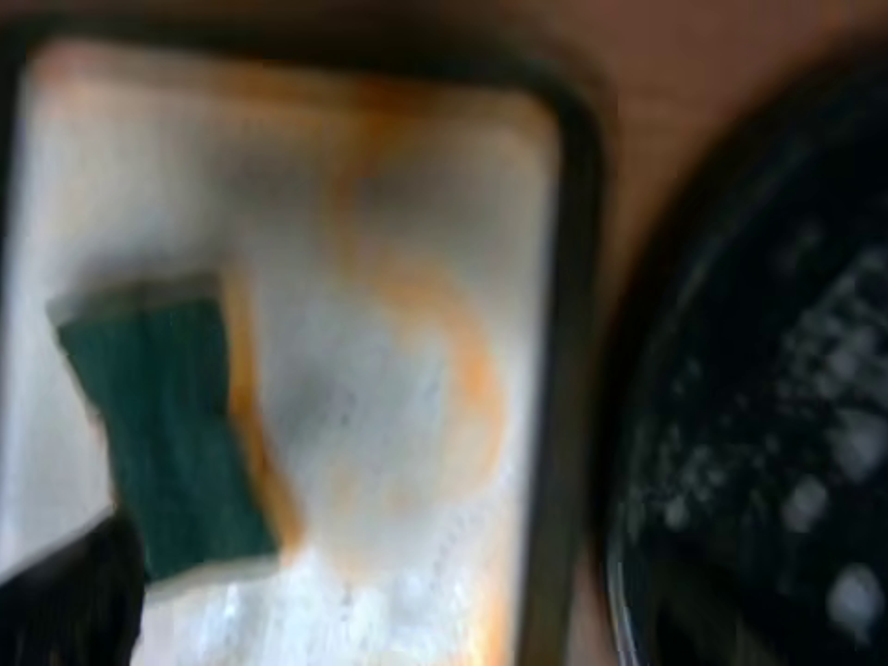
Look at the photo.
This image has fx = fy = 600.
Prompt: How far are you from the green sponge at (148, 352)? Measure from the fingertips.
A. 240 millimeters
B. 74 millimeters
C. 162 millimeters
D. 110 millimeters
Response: D.

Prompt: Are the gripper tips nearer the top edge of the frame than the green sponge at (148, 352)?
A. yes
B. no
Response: B.

